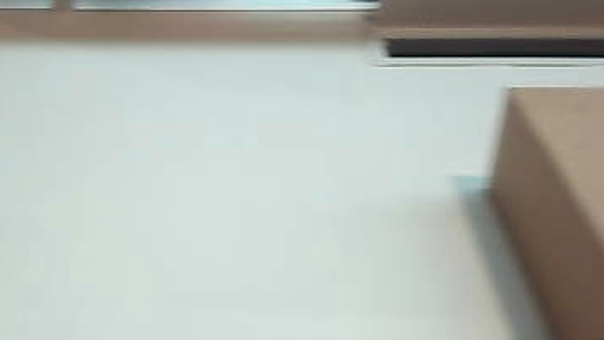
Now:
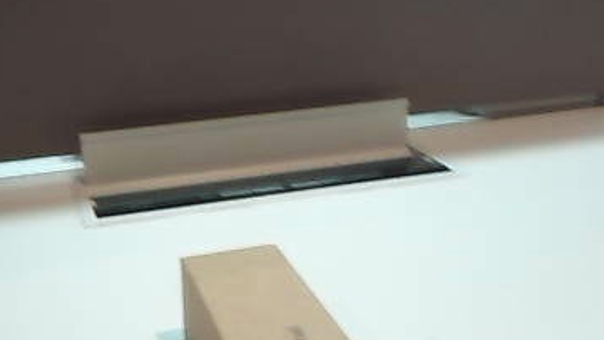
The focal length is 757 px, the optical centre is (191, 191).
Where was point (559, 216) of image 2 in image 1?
out of view
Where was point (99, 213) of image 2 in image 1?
[393, 53]
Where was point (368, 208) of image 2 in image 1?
out of view
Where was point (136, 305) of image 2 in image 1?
[430, 145]
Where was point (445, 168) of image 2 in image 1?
out of view
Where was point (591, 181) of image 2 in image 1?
out of view
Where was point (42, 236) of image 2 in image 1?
[327, 67]
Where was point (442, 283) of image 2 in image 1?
out of view
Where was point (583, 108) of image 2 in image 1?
out of view
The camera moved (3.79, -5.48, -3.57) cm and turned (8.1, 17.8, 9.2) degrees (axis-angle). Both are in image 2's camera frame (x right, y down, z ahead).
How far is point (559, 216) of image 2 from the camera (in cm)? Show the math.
Match in image 1: out of view, so can't triangulate
Depth ≈ 69.0 cm
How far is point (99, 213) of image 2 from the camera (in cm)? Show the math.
Match in image 1: (393, 53)
Lens distortion: small
Without the rotation = (393, 53) rotated by (-8.1, -17.8, -9.2) degrees = (138, 154)
Shift in y = 154 - 213 = -59 px
Pixels from centre = 154 - 191 = -37 px
Depth = (focal length * move down - pixels from centre * move ahead) / shift = (757 * (-5.48) - (-37) * (-3.57)) / (-59) = (-4148.36 - 132.09) / (-59) = -4280.45 / (-59) = 72.5 cm
